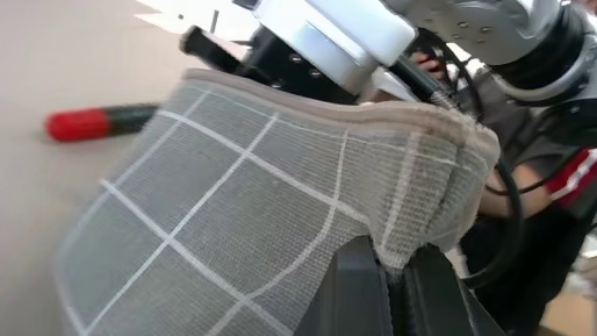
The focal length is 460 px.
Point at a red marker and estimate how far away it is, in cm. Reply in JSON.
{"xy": [101, 121], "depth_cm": 29.5}
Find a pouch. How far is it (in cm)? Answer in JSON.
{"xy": [258, 238], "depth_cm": 12.6}
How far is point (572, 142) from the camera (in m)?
0.352
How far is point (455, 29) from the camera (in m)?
0.249
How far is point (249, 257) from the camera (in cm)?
12.4
